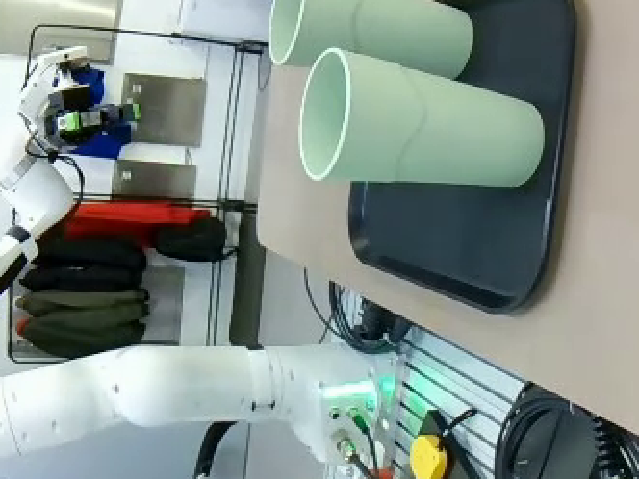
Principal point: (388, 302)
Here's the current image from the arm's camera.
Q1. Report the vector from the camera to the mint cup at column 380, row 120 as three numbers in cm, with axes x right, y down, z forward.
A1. (-0.7, -11.2, 41.6)

